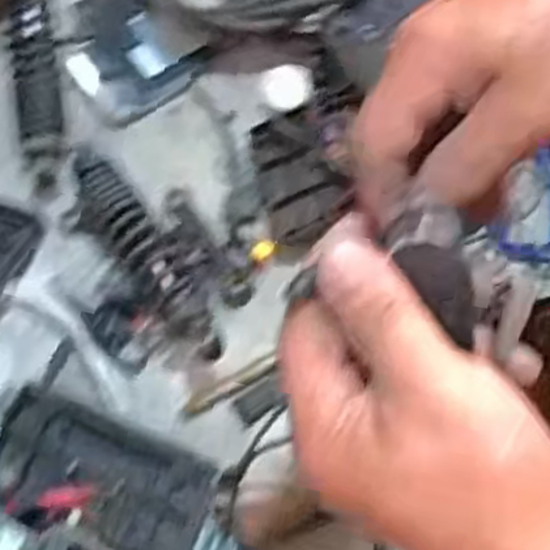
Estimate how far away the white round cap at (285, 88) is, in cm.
85.3
